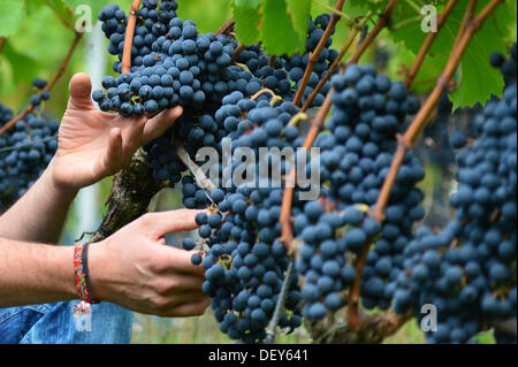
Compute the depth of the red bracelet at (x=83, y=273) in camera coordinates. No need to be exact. 106 cm
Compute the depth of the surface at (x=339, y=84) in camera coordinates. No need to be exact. 85 cm
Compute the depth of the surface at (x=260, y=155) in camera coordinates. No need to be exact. 90 cm
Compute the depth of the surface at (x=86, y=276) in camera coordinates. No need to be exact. 106 cm
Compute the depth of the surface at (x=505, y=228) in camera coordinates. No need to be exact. 79 cm
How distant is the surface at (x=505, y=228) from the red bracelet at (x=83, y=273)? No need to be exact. 48 cm
